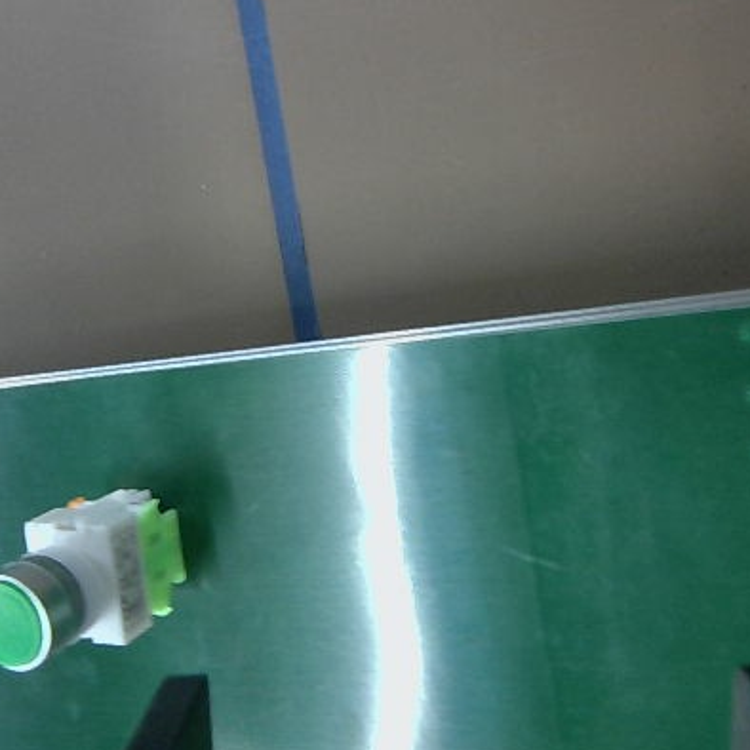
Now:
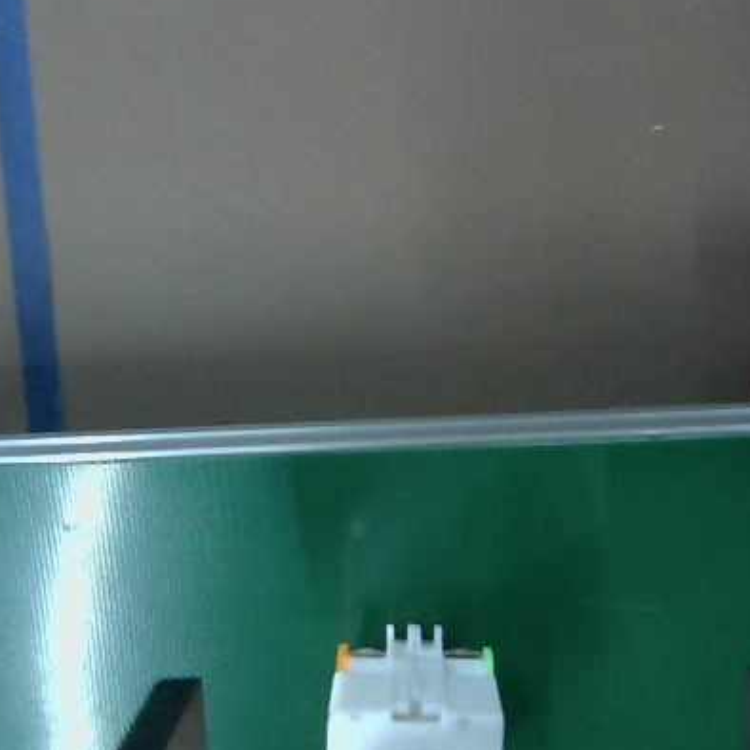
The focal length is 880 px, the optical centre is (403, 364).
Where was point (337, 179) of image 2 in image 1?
[503, 139]
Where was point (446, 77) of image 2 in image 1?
[582, 43]
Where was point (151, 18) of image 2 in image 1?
[356, 38]
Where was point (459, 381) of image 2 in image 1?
[615, 292]
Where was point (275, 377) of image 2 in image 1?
[467, 301]
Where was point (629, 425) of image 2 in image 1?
[713, 300]
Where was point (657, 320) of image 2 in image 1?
out of view
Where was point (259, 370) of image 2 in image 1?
[455, 296]
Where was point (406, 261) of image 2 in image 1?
[563, 198]
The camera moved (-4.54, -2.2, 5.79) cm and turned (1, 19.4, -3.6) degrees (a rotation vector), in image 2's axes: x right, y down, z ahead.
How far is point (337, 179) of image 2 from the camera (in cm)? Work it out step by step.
Same point in image 1: (503, 139)
Lens distortion: small
With the camera's turn undone = (503, 139) rotated by (-1, -19.4, 3.6) degrees = (215, 149)
Disparity in x = 215 − 337 = -122 px
Pixels from centre = 215 − 403 = -188 px
Depth = (focal length × move right − pixels from centre × move ahead) ÷ disparity = (880 × (-4.54) − (-188) × 5.79) ÷ (-122) = (-3995.2 − (-1088.52)) ÷ (-122) = -2906.68 ÷ (-122) = 23.8 cm
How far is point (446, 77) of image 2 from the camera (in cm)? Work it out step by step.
Same point in image 1: (582, 43)
Lens distortion: small
With the camera's turn undone = (582, 43) rotated by (-1, -19.4, 3.6) degrees = (300, 67)
Disparity in x = 300 − 446 = -146 px
Pixels from centre = 300 − 403 = -103 px
Depth = (focal length × move right − pixels from centre × move ahead) ÷ disparity = (880 × (-4.54) − (-103) × 5.79) ÷ (-146) = (-3995.2 − (-596.37)) ÷ (-146) = -3398.83 ÷ (-146) = 23.3 cm
